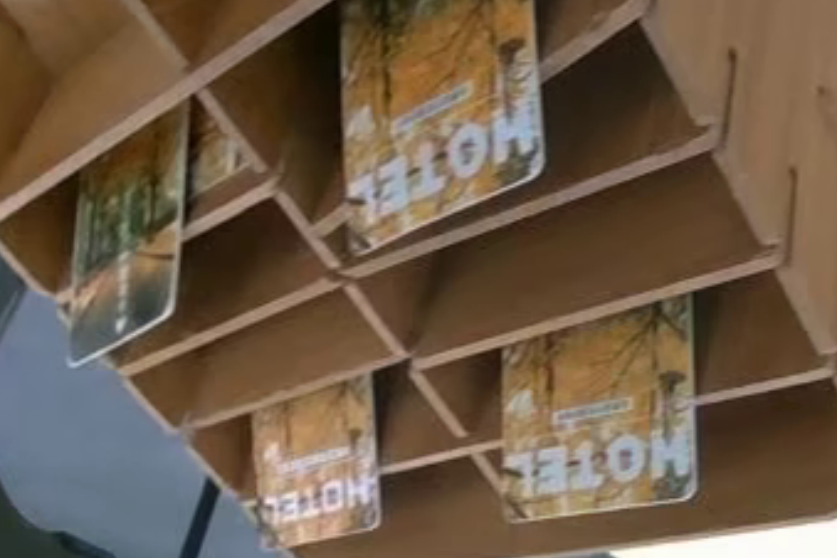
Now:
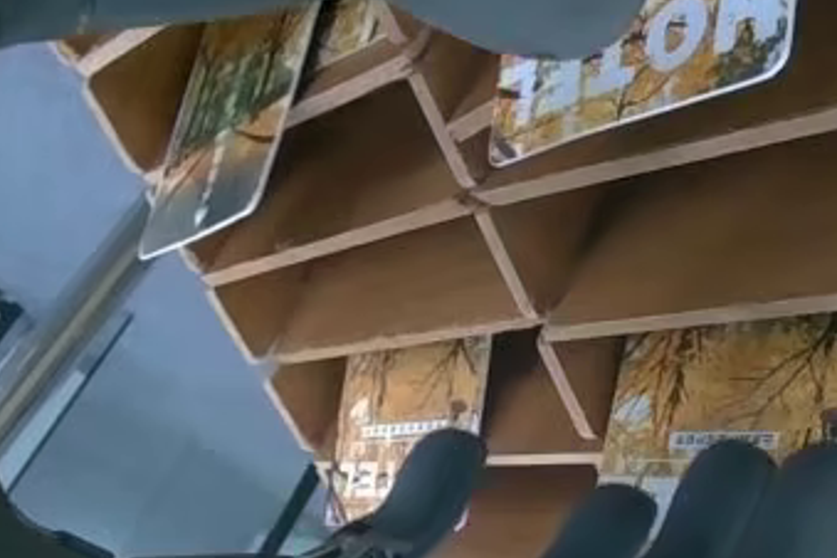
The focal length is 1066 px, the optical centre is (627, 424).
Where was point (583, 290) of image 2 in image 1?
[435, 328]
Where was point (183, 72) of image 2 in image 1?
[69, 208]
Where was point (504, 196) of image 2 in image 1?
[364, 270]
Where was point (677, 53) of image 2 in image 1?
[471, 165]
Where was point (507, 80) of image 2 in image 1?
[353, 191]
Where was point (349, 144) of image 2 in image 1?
[224, 243]
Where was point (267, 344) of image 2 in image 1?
[181, 415]
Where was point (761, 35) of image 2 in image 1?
[524, 150]
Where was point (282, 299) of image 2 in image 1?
[186, 379]
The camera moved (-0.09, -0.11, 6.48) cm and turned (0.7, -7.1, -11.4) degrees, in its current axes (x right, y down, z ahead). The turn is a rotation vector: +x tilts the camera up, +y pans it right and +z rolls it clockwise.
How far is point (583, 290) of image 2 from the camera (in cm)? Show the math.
In image 1: (435, 328)
Lens distortion: small
Without the rotation = (435, 328) rotated by (-0.7, 7.1, 11.4) degrees = (589, 320)
Disparity in y = 320 - 290 = 30 px
Pixels from centre = 320 - 424 = -104 px
Depth = (focal length * move down - pixels from centre * move ahead) / disparity = (1066 * (-0.11) - (-104) * 6.48) / 30 = (-117.26 - (-673.92)) / 30 = 556.66 / 30 = 18.6 cm
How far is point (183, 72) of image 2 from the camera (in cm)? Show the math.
In image 1: (69, 208)
Lens distortion: small
Without the rotation = (69, 208) rotated by (-0.7, 7.1, 11.4) degrees = (277, 145)
Disparity in x = 277 - 183 = 94 px
Pixels from centre = 277 - 627 = -350 px
Depth = (focal length * move right - pixels from centre * move ahead) / disparity = (1066 * (-0.09) - (-350) * 6.48) / 94 = (-95.94 - (-2268)) / 94 = 2172.06 / 94 = 23.1 cm
